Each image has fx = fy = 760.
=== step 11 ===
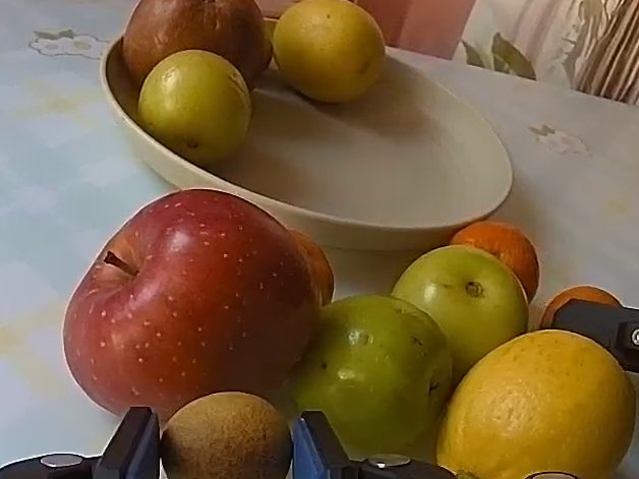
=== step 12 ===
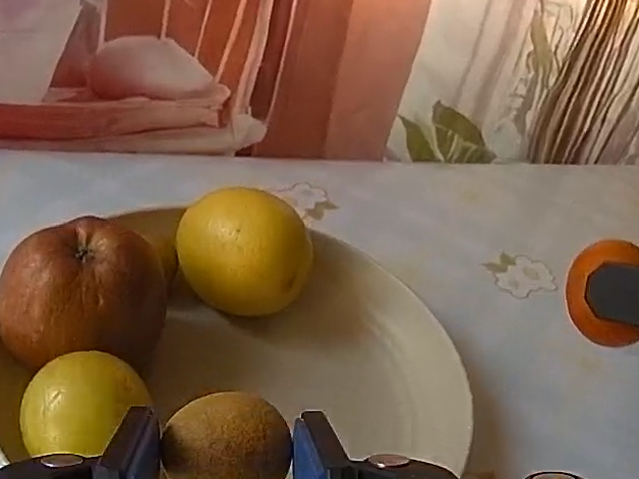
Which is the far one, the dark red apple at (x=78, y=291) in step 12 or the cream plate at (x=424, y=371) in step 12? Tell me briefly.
That's the cream plate.
